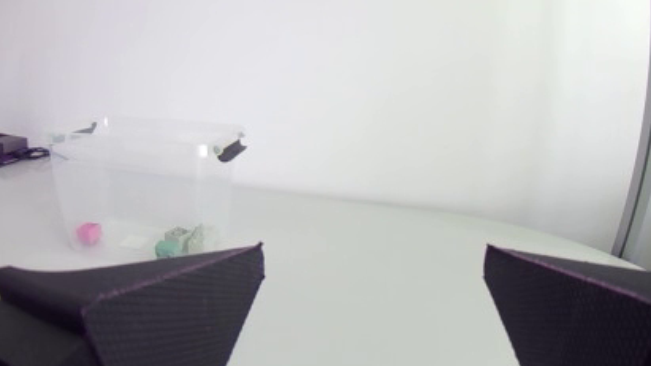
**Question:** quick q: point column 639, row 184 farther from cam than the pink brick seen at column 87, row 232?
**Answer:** yes

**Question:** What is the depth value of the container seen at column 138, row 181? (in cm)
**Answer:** 39.8cm

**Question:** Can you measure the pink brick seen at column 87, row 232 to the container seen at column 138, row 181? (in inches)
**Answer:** 5.4in

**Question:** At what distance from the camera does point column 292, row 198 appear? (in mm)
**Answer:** 785mm

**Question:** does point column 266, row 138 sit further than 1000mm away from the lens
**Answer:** no

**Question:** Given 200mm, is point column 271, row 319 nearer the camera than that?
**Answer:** no

